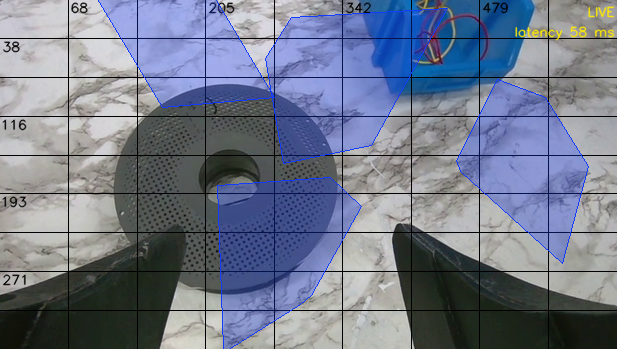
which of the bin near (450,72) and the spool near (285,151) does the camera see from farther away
The bin

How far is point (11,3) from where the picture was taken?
17.6 inches

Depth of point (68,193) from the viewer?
14.4 inches

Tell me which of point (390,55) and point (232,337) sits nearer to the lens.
Point (232,337)

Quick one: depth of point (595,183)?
18.0 inches

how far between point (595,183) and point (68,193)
24.7 inches

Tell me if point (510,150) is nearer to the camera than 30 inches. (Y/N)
Y

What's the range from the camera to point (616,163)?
18.7 inches

